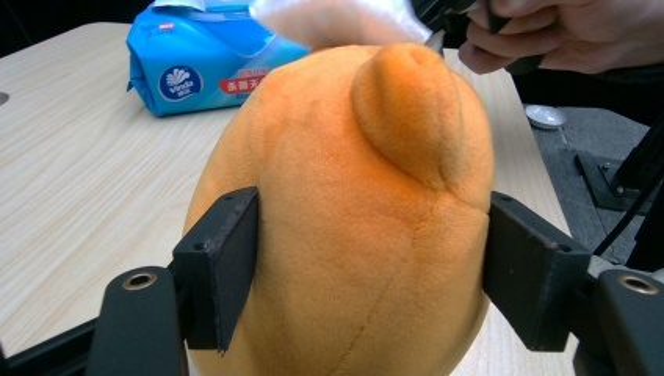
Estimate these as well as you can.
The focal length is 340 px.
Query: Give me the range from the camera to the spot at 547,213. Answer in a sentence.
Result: I'd estimate 222 mm.
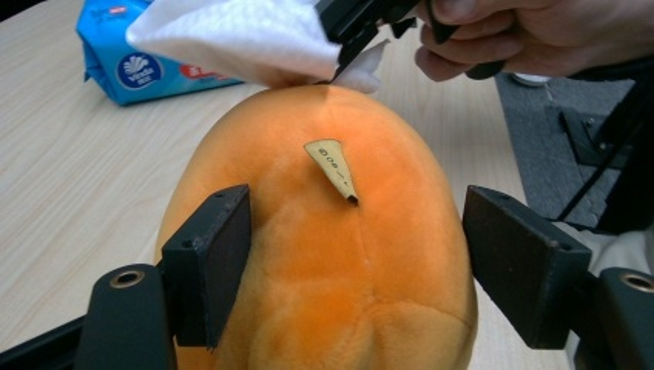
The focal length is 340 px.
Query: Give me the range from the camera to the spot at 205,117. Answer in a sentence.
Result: I'd estimate 283 mm.
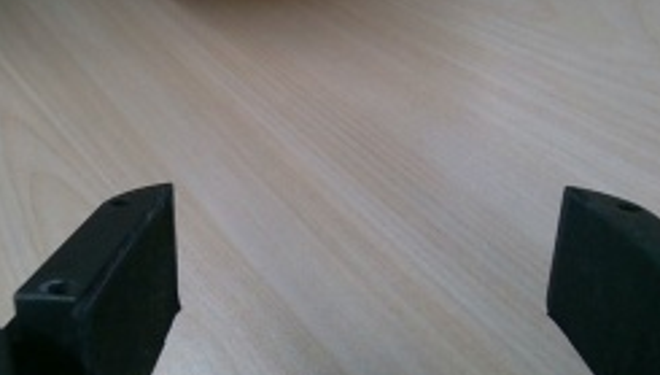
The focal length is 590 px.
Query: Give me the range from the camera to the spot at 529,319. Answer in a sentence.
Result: I'd estimate 141 mm.
